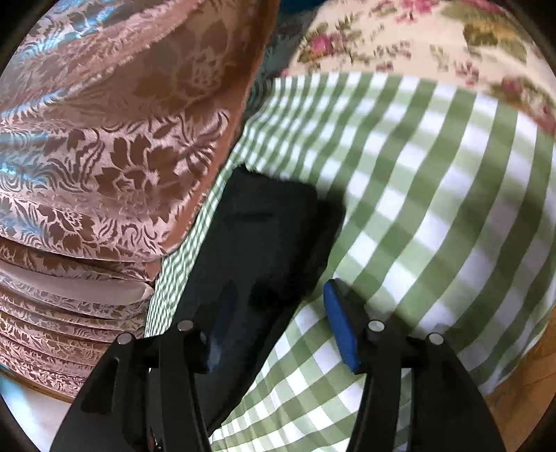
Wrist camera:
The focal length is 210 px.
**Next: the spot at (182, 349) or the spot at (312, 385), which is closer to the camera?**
The spot at (182, 349)

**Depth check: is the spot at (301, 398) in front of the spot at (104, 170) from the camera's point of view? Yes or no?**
Yes

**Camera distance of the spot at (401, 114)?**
102 mm

